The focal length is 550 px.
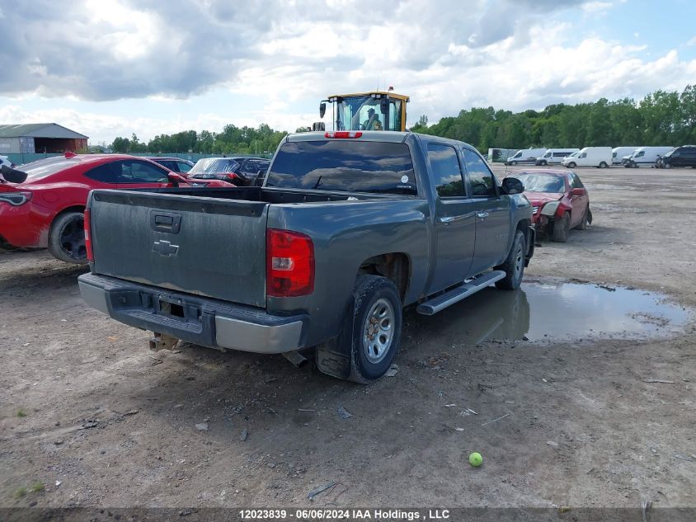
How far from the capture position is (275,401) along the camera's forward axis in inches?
165

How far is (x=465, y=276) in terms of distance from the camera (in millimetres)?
5991

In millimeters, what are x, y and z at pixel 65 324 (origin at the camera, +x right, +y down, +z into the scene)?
(-3084, 693, 5979)

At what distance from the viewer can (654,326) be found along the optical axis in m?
6.27

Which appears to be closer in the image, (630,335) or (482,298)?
(630,335)

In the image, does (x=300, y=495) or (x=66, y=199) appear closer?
(x=300, y=495)

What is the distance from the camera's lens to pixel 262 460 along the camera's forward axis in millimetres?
3391

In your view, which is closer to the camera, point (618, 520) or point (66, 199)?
point (618, 520)

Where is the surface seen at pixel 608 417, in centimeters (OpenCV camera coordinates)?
(190, 115, 401)

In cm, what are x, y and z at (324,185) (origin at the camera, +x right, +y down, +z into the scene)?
(-23, -75, 545)

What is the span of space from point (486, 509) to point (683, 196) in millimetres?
24922

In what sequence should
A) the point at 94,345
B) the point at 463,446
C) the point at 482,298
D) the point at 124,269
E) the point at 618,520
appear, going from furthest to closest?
the point at 482,298, the point at 94,345, the point at 124,269, the point at 463,446, the point at 618,520

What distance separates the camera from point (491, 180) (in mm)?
6694

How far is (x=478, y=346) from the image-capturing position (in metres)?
5.48

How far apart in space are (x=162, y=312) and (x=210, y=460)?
46.2 inches

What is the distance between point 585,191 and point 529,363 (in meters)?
10.0

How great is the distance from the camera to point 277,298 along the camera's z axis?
3543 mm

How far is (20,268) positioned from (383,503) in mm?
7933

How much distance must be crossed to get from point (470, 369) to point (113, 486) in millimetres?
3015

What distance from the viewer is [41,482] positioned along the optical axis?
3142mm

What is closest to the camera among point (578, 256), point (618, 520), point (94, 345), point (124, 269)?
point (618, 520)

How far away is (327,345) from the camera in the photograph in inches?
164

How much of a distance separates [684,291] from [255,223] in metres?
6.90
